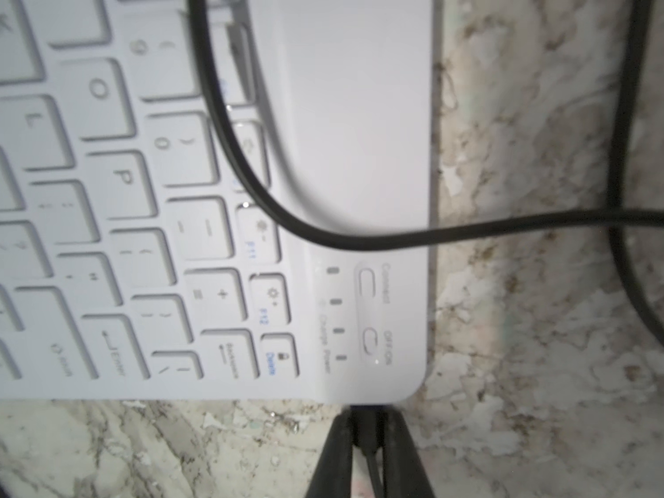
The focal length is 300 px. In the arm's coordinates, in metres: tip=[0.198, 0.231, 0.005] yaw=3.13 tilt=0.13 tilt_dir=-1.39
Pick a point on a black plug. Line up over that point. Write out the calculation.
Black plug: at (364, 428)
Spot straight below the gripper: (361, 432)
Offset right in the picture ≈ 0.001 m
Offset up in the picture ≈ 0.003 m
Picture right, in the arm's axes = (cos(yaw), sin(yaw)) = (cos(3.13), sin(3.13)) = (-1.000, 0.012)
Picture up, in the arm's axes = (-sin(yaw), cos(yaw)) = (-0.012, -1.000)
Move = offset right × picture right + offset up × picture up = 0.001 × (-1.000, 0.012) + 0.003 × (-0.012, -1.000) = (-0.001, -0.003) m
Goal = tip + move = (0.198, 0.231) + (-0.001, -0.003) = (0.197, 0.228) m
Length of the move = √((-0.001)² + (-0.003)²) = 0.003 m
Lined up already (within 0.02 m)? 0.003 < 0.02, so yes
